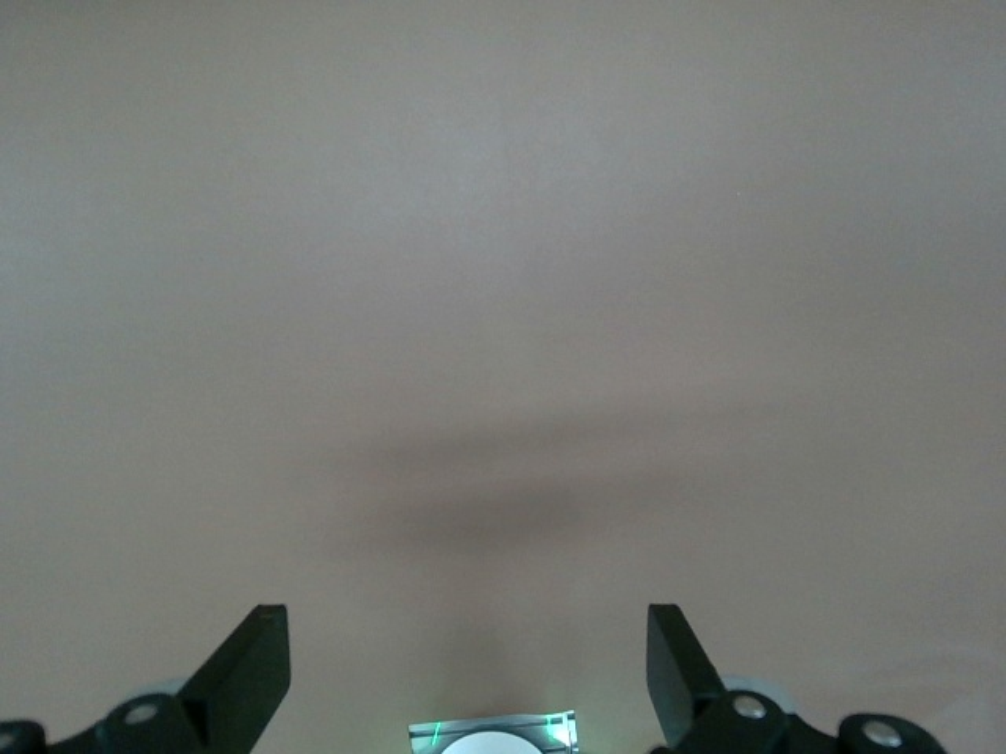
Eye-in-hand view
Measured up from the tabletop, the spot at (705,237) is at 0.0cm.
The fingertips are 46.6cm off the tabletop.
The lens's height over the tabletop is 61.5cm.
